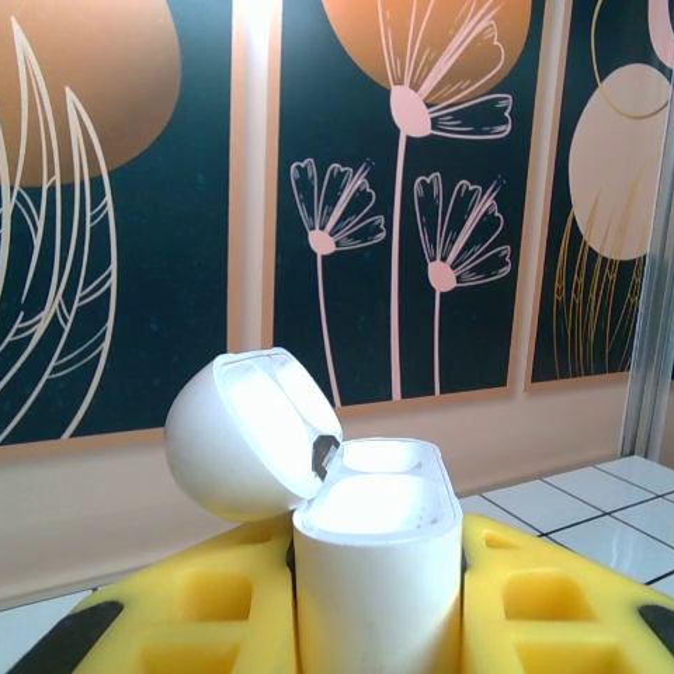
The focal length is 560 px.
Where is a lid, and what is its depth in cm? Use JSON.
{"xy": [254, 434], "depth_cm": 7.7}
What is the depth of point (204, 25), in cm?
43.9
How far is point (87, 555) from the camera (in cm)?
46.7
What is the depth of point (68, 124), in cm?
40.5
